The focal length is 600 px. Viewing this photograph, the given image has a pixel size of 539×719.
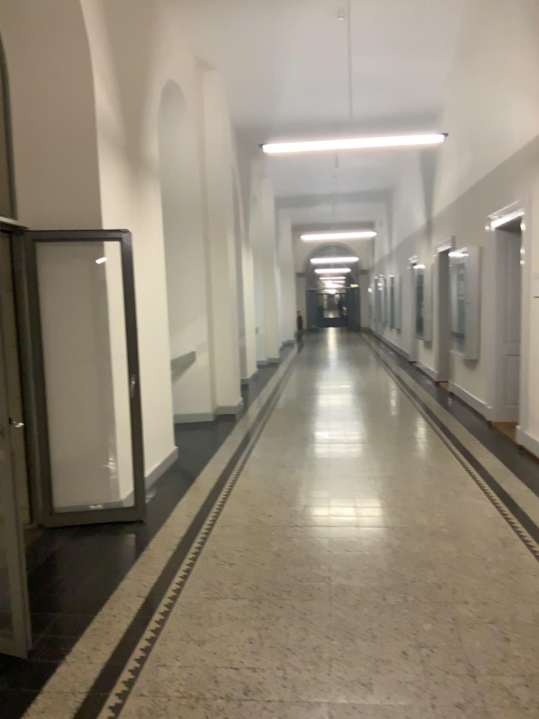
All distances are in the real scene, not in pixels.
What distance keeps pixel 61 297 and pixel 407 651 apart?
3212mm

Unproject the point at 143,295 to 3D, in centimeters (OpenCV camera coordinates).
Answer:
(-105, -47, 500)

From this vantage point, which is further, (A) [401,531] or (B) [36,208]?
(B) [36,208]

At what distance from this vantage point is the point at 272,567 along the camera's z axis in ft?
11.5

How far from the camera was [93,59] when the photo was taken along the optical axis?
14.3 ft

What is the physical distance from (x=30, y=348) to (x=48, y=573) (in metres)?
1.56

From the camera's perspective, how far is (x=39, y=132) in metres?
4.20

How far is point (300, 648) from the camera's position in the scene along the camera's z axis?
2.69 m

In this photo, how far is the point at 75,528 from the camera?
4156 mm

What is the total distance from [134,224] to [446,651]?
12.3 feet

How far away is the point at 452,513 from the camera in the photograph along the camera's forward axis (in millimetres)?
4223

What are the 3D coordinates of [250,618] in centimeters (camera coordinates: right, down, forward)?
(-9, 132, 295)

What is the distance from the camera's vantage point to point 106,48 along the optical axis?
447 centimetres

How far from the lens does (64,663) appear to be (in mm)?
2639

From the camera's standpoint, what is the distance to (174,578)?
11.2 feet

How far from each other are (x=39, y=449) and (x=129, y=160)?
7.68ft

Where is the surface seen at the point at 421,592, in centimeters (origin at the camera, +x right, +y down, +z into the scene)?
(81, 127, 314)

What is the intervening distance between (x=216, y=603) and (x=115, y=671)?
2.15 feet

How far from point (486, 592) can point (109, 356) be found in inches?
114
